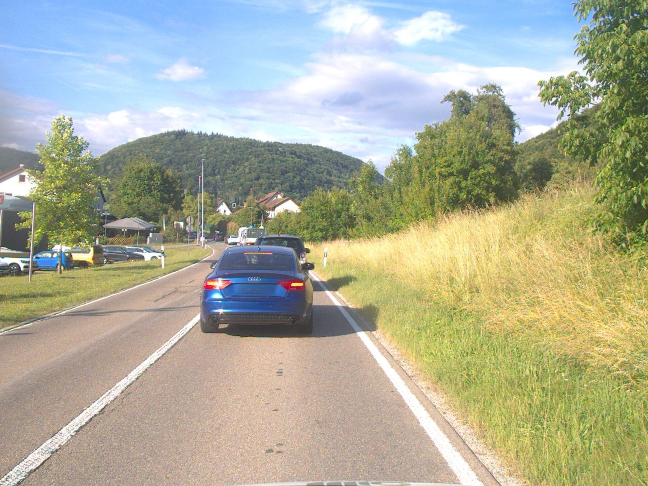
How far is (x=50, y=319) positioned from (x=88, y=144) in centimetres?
2506

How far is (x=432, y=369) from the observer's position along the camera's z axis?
752cm

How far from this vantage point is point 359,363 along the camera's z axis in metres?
8.22

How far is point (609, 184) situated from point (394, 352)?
645cm

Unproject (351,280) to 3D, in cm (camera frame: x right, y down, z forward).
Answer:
(90, 117, 2125)

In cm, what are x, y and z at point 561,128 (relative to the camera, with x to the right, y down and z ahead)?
(508, -234, 1397)

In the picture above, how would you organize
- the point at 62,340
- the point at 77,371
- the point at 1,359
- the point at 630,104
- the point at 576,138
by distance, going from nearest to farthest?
the point at 77,371 → the point at 1,359 → the point at 62,340 → the point at 630,104 → the point at 576,138

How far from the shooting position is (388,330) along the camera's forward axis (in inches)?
429

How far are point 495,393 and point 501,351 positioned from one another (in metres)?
1.64

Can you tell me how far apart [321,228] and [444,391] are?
6648 cm

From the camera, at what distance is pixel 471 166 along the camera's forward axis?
134 ft

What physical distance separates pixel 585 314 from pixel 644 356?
1374 mm

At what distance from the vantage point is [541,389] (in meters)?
5.87

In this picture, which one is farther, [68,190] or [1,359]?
[68,190]

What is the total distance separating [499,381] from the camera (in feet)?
20.9

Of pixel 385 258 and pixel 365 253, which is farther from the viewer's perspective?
pixel 365 253

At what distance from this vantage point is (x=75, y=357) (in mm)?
8256

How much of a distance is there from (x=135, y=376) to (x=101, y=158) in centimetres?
3039

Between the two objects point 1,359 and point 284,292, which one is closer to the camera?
point 1,359

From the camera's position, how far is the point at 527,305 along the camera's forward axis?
9.98 metres

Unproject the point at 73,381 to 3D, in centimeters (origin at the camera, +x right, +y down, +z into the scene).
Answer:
(-267, 141, 698)

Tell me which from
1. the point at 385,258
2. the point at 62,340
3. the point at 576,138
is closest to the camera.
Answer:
the point at 62,340

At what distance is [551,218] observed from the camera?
18139mm
